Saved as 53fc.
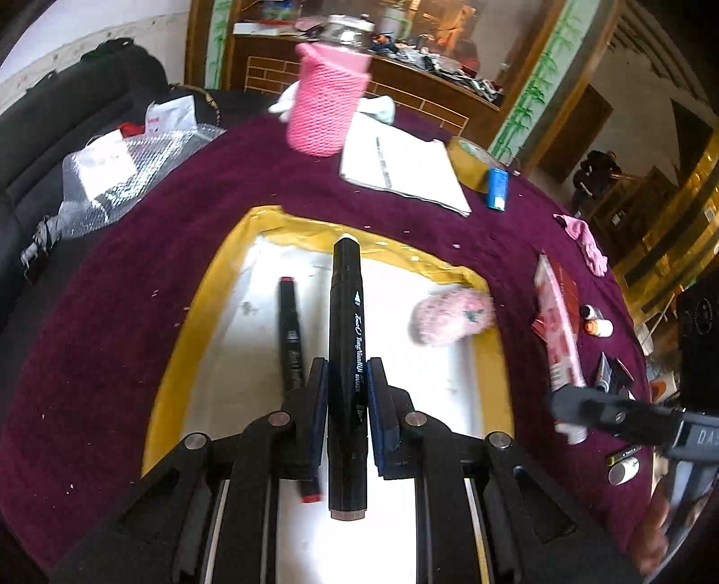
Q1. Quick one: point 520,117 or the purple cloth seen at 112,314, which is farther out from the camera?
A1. Point 520,117.

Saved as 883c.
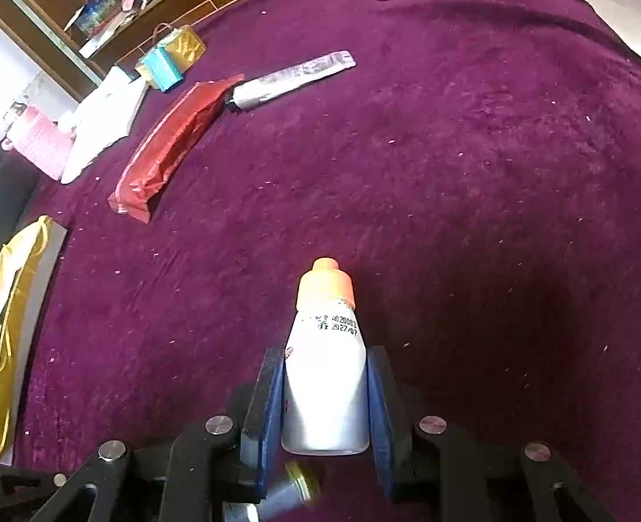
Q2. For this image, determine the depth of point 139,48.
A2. 43.9 in.

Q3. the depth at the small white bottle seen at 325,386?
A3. 3.9 in.

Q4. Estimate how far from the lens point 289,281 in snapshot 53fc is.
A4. 7.4 in.

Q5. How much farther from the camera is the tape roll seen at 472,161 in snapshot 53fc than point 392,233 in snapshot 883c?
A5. 8.0 in.

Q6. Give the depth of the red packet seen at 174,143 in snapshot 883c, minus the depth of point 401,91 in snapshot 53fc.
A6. -22.3 in.

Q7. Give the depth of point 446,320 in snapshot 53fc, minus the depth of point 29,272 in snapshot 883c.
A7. -4.4 in.

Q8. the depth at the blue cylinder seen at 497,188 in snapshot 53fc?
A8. 14.1 in.

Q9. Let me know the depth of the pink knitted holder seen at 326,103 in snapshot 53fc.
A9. 10.0 in.

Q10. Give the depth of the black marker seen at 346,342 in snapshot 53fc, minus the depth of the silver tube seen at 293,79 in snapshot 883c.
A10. -5.7 in.

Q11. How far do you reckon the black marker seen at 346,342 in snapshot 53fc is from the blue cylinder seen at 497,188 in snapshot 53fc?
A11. 15.0 in.

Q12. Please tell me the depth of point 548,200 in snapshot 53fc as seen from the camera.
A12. 21.4 in.

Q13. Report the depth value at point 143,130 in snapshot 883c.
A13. 15.6 in.

